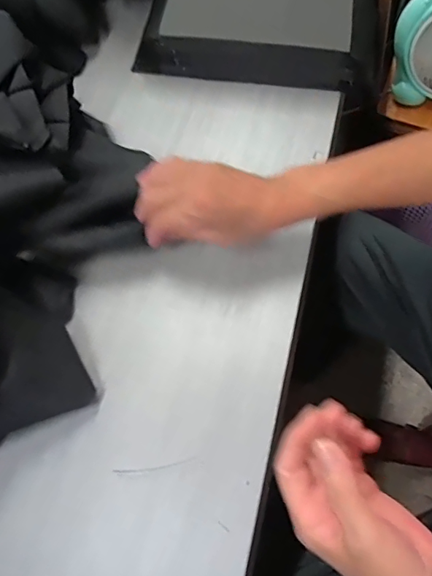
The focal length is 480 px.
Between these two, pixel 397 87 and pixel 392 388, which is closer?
pixel 397 87

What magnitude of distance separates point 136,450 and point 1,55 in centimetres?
38.6

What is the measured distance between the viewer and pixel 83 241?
48.2 centimetres

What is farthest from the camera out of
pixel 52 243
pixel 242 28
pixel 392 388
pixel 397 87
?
pixel 392 388

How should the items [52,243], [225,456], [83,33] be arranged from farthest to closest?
[83,33], [52,243], [225,456]

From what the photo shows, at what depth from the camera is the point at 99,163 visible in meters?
0.53

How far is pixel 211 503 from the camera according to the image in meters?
0.42

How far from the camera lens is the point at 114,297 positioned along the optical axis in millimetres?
499

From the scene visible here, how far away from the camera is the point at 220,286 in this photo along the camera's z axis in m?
0.49

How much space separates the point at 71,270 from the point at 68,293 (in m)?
0.02

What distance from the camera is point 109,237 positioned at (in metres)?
0.49

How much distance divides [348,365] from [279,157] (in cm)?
73.3

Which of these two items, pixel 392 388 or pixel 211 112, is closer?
pixel 211 112

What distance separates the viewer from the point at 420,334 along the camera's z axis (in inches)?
20.82

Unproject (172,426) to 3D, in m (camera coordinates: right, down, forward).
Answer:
(-0.032, 0.123, 0.447)

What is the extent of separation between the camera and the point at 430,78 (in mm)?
883

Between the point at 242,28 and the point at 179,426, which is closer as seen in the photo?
the point at 179,426

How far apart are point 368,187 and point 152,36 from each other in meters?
0.33

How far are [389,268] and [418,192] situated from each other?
156mm

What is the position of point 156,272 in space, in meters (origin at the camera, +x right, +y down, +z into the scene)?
(-0.052, -0.016, 0.495)

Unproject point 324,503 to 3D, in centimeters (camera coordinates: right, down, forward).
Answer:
(7.3, 14.1, 30.7)

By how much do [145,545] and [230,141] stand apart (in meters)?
0.42

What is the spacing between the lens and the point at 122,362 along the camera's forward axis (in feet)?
1.56
